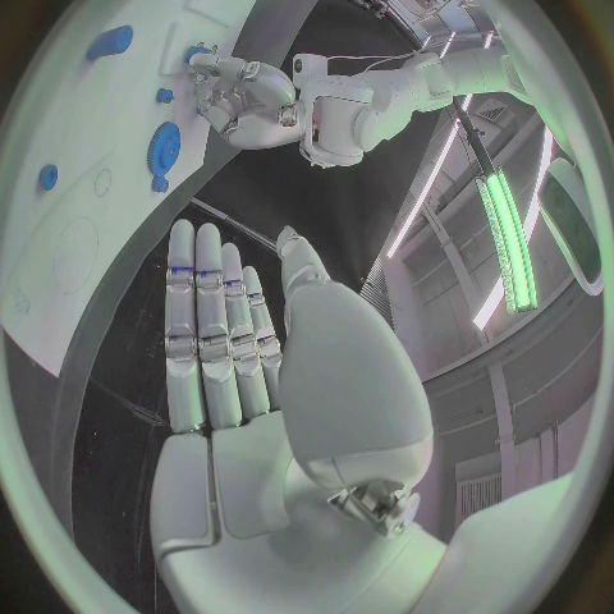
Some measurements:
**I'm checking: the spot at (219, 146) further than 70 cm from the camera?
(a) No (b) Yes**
a

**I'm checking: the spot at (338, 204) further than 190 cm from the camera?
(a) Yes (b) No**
b

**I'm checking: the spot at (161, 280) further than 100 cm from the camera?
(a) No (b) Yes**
a

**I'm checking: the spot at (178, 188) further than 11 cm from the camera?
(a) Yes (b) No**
a

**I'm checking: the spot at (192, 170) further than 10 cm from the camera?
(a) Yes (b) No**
a

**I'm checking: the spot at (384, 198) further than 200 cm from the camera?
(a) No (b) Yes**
a

